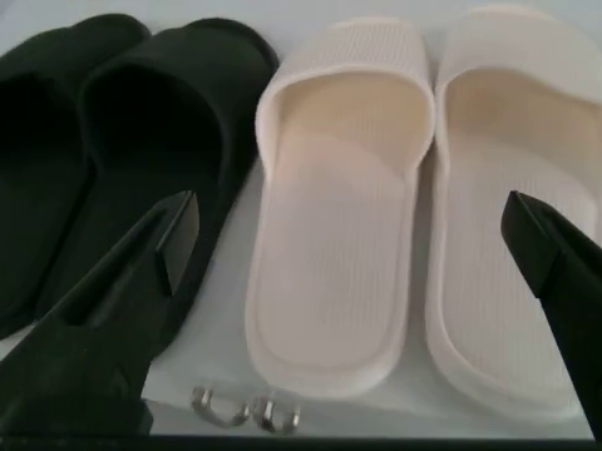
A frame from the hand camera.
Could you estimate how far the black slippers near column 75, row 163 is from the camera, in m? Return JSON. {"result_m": 0.371}
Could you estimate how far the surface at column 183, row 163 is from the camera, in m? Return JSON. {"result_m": 0.353}
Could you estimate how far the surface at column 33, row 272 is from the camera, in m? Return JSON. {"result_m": 0.330}
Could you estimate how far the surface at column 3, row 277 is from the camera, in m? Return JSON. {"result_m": 0.335}
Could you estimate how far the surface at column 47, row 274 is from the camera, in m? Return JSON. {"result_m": 0.331}
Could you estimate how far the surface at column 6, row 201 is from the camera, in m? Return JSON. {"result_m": 0.370}
